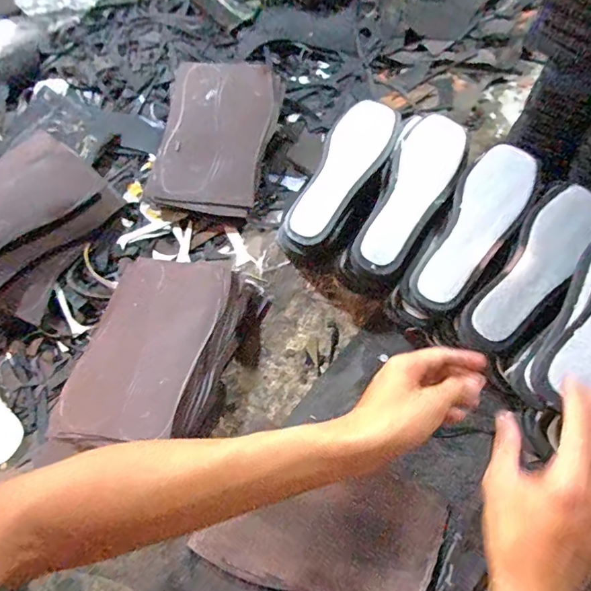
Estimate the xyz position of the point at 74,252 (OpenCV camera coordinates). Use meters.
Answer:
(-0.368, -0.071, 0.734)

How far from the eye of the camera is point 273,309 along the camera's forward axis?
0.649m

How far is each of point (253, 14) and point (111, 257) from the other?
0.553 m

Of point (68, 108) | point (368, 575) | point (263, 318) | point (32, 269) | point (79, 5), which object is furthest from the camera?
point (79, 5)

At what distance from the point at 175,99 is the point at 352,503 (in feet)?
2.359

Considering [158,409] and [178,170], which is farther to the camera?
[178,170]

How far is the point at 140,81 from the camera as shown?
84.6 centimetres

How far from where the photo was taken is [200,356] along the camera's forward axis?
1.834 ft

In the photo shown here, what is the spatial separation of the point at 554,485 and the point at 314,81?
782mm

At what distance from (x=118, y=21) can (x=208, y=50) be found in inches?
10.12

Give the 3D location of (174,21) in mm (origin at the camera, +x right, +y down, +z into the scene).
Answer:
(-244, -553, 900)

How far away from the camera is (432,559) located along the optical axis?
1.580ft

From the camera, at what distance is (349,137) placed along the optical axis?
586mm

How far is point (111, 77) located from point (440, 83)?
2.045 feet

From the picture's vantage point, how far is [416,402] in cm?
32.8

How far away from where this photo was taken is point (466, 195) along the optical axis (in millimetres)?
542

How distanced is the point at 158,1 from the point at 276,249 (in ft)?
2.140

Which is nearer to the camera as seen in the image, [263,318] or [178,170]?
[263,318]

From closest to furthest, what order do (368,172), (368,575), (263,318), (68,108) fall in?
(368,575), (368,172), (263,318), (68,108)

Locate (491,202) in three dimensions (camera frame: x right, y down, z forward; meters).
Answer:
(0.238, -0.112, 0.526)

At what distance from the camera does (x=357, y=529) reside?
1.673ft

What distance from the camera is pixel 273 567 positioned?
49.2 centimetres
